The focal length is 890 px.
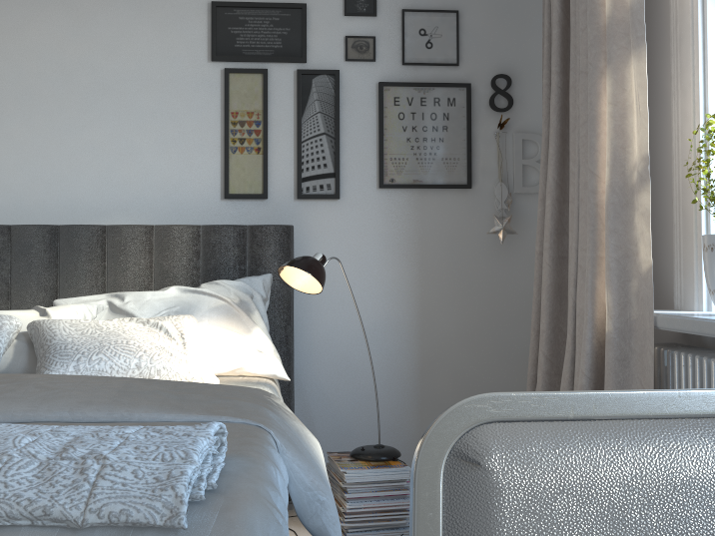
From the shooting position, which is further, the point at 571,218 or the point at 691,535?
the point at 571,218

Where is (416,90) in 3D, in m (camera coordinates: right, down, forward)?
(0.23, -0.70, 3.45)

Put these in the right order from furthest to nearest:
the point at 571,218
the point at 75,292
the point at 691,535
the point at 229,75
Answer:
1. the point at 229,75
2. the point at 75,292
3. the point at 571,218
4. the point at 691,535

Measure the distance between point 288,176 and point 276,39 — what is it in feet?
1.75

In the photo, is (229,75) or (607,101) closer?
(607,101)

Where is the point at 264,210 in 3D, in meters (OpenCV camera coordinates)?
(-0.36, -0.22, 3.41)

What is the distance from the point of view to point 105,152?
3.38 meters

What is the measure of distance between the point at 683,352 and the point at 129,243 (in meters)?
1.93

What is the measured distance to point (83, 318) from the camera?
9.81 ft

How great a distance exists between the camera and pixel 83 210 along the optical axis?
11.1 feet

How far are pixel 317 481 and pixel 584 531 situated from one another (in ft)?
5.39

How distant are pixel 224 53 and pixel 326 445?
5.11 feet

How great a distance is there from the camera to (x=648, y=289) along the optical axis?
243 centimetres

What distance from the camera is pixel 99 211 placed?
3372mm

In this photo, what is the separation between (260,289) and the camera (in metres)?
3.16

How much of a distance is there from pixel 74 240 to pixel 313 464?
1.52 meters

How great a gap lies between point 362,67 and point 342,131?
10.4 inches

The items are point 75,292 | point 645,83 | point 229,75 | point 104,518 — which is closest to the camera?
point 104,518

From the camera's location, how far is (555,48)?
119 inches

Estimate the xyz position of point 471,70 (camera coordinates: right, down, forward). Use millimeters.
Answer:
(452, -782, 3476)

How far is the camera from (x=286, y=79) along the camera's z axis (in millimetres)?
3426

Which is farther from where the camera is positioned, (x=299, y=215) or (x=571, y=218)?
(x=299, y=215)

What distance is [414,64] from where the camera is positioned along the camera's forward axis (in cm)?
345
